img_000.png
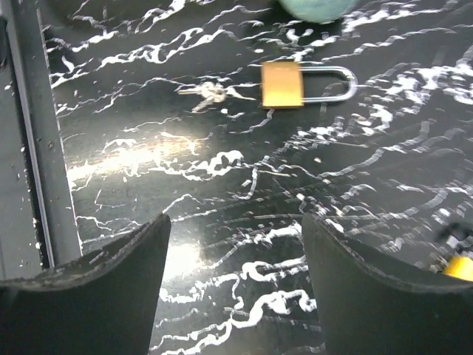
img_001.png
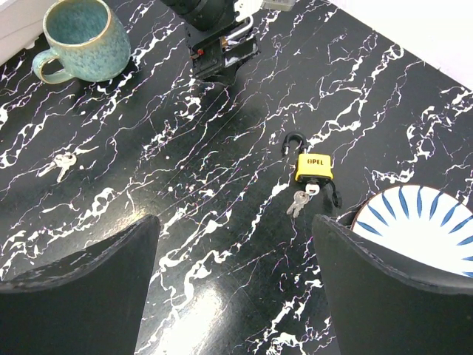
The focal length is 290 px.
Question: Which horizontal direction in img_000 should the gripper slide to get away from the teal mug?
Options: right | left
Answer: left

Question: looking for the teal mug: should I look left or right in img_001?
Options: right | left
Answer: left

